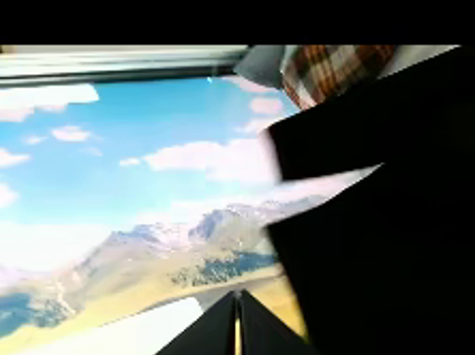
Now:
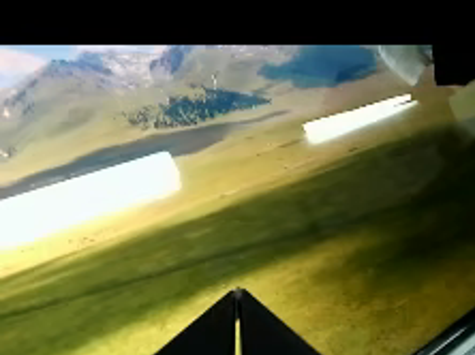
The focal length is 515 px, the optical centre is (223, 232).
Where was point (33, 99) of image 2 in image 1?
[96, 265]
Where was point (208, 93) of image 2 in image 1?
[235, 254]
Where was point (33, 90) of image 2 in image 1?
[96, 258]
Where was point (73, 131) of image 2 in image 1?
[127, 290]
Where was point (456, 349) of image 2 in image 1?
out of view
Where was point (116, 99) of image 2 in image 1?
[161, 262]
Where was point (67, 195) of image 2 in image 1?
[121, 343]
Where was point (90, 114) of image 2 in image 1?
[141, 275]
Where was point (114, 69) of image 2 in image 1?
[160, 238]
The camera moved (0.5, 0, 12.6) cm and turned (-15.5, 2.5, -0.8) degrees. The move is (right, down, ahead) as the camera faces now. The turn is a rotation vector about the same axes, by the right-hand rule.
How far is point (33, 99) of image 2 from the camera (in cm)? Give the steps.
Same point in image 1: (96, 265)
Lens distortion: small
With the camera's turn undone = (96, 265) rotated by (15.5, -2.5, 0.8) degrees = (69, 122)
Parallax in x = 69 − 33 = 36 px
Pixels from centre = 69 − 223 = -154 px
Depth = (focal length × move right − pixels from centre × move ahead) ÷ parallax = (515 × 0.5 − (-154) × 12.6) ÷ 36 = (257.5 − (-1940.4)) ÷ 36 = 2197.9 ÷ 36 = 61.1 cm
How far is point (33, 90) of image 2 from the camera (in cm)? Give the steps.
Same point in image 1: (96, 258)
Lens distortion: small
With the camera's turn undone = (96, 258) rotated by (15.5, -2.5, 0.8) degrees = (69, 114)
Parallax in x = 69 − 33 = 36 px
Pixels from centre = 69 − 223 = -154 px
Depth = (focal length × move right − pixels from centre × move ahead) ÷ parallax = (515 × 0.5 − (-154) × 12.6) ÷ 36 = (257.5 − (-1940.4)) ÷ 36 = 2197.9 ÷ 36 = 61.1 cm
